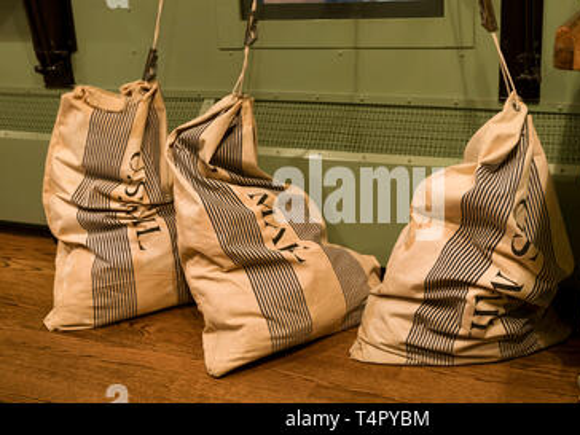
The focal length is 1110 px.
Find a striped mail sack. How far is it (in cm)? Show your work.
Location: (257, 247)
Edge pixels: (196, 120), (298, 343)
Apparent size = sqrt((298 - 196)^2 + (343 - 120)^2) = 245 px
Real size ≈ 60.5 cm
Distance from the camera = focal length * real size / apparent size = 1110 * 60.5 / 245 = 274.1 cm
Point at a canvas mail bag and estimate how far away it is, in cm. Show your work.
Location: (475, 257)
Edge pixels: (421, 362), (526, 107)
Apparent size = sqrt((526 - 421)^2 + (362 - 107)^2) = 276 px
Real size ≈ 64.5 cm
Distance from the camera = focal length * real size / apparent size = 1110 * 64.5 / 276 = 259.4 cm
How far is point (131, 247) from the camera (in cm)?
289.7
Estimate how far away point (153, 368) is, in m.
2.683
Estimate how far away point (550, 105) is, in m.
2.831
